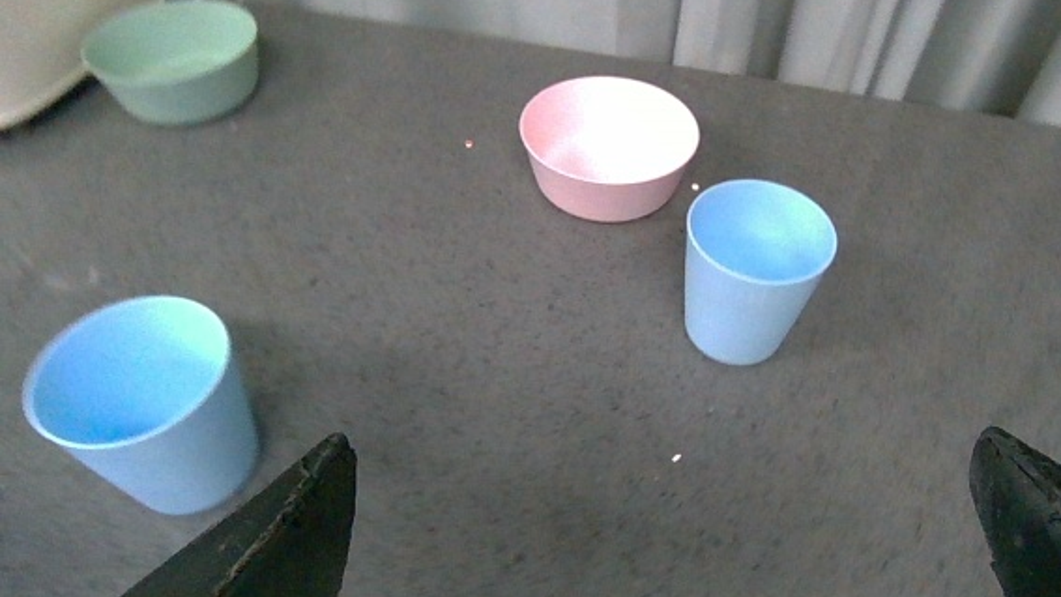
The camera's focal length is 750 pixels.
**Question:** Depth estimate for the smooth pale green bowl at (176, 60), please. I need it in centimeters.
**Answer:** 58.6 cm

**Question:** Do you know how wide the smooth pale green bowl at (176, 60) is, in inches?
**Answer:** 4.7 in

